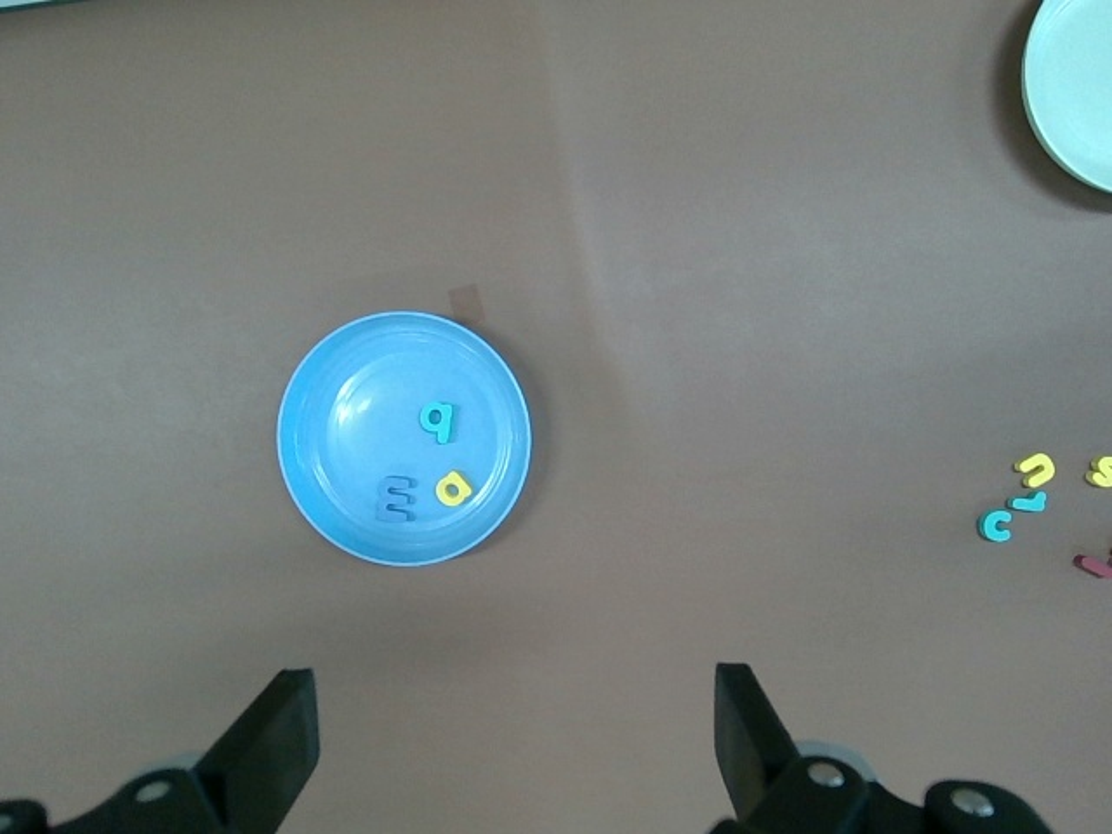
Would the horizontal pixel coordinate of the centre be smaller than that of the blue plate seen at (337, 433)?
no

If the blue plate seen at (337, 433) were slid sideways to the farther side edge of the photo, which edge would it reach, left or right?
right

